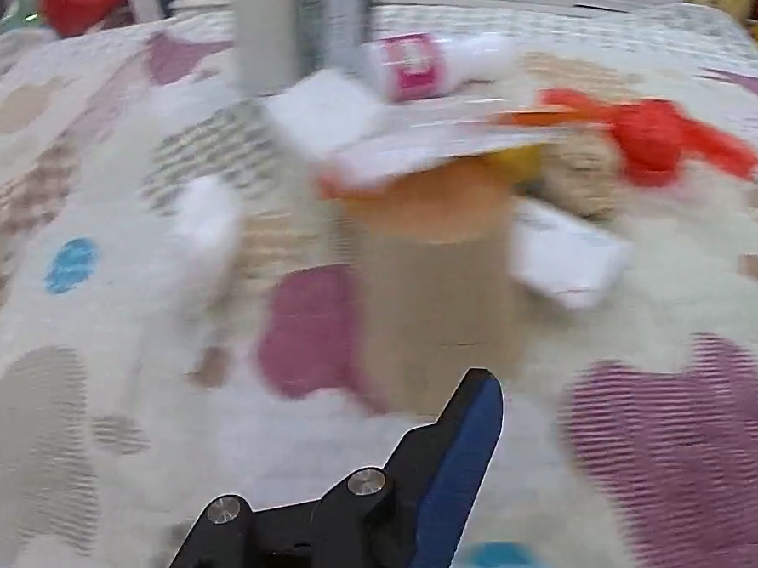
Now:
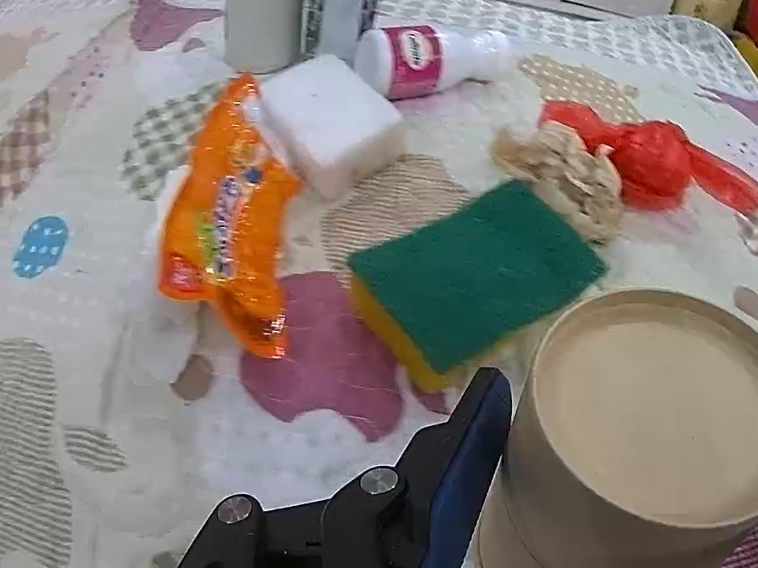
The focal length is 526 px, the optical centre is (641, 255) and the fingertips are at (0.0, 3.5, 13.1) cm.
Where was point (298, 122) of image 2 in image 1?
[301, 132]
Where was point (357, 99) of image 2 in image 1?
[357, 106]
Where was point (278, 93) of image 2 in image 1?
[283, 108]
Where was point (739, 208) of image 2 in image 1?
[743, 178]
